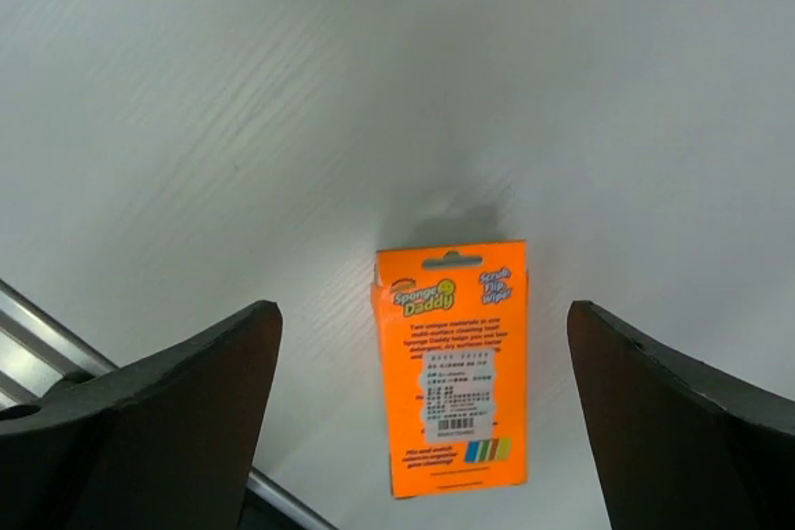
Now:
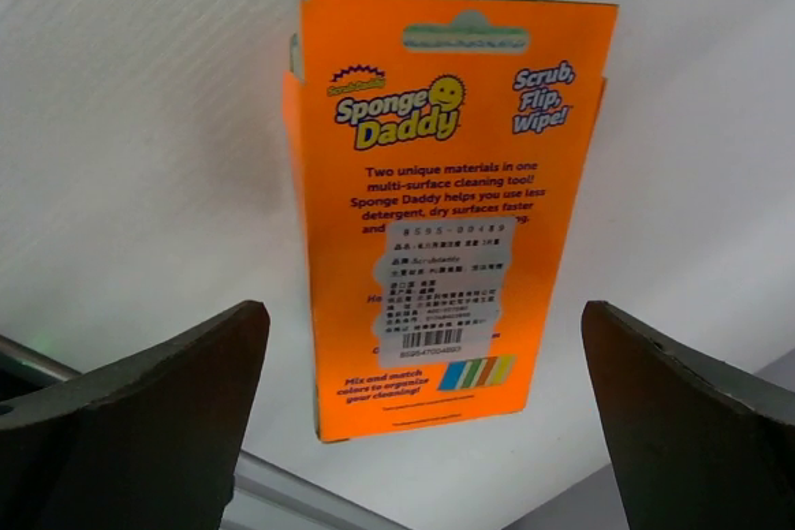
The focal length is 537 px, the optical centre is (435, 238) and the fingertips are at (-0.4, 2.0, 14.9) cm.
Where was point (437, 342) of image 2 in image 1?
[459, 426]
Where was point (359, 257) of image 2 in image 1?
[409, 373]
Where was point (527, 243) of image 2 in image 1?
[503, 363]
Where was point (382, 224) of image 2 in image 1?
[420, 354]
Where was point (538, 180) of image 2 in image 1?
[502, 327]
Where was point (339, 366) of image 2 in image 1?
[402, 442]
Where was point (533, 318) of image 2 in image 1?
[517, 412]
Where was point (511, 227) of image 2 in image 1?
[491, 354]
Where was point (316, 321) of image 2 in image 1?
[388, 412]
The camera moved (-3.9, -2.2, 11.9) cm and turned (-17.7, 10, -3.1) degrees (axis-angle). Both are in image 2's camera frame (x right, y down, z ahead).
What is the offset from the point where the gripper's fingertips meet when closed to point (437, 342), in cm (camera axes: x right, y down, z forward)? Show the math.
Same point in image 1: (459, 426)
Lens distortion: small
With the camera's turn undone = (459, 426) rotated by (17.7, -10, 3.1) degrees = (360, 252)
Parallax in y = 252 - 342 = -90 px
Pixels from centre = 252 - 238 = 14 px
Depth = (focal length * move down - pixels from centre * move ahead) / parallax = (537 * (-2.2) - 14 * 11.9) / (-90) = (-1181.4 - 166.6) / (-90) = -1348 / (-90) = 15.0 cm
Right of the camera = (x - centre x) * depth / focal length = (437 - 435) * 15.0 / 537 = 0.1 cm
Down from the camera = (y - centre y) * depth / focal length = (342 - 238) * 15.0 / 537 = 2.9 cm
From the fingertips = (right, down, depth) - fingertips = (0.1, 2.9, 15.0) - (-0.4, 2.0, 14.9) = (0.5, 0.9, 0.1) cm
Would closing now pinch that exact spot? yes
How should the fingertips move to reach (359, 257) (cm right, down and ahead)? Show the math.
Same point in image 1: (409, 373)
Lens distortion: small
With the camera's turn undone = (409, 373) rotated by (17.7, -10, 3.1) degrees = (312, 201)
Parallax in y = 201 - 257 = -56 px
Pixels from centre = 201 - 238 = -37 px
Depth = (focal length * move down - pixels from centre * move ahead) / parallax = (537 * (-2.2) - (-37) * 11.9) / (-56) = (-1181.4 - (-440.3)) / (-56) = -741.1 / (-56) = 13.2 cm
Right of the camera = (x - centre x) * depth / focal length = (359 - 435) * 13.2 / 537 = -1.9 cm
Down from the camera = (y - centre y) * depth / focal length = (257 - 238) * 13.2 / 537 = 0.5 cm
From the fingertips = (right, down, depth) - fingertips = (-1.9, 0.5, 13.2) - (-0.4, 2.0, 14.9) = (-1.5, -1.5, -1.7) cm
Would closing now pinch that exact spot? no
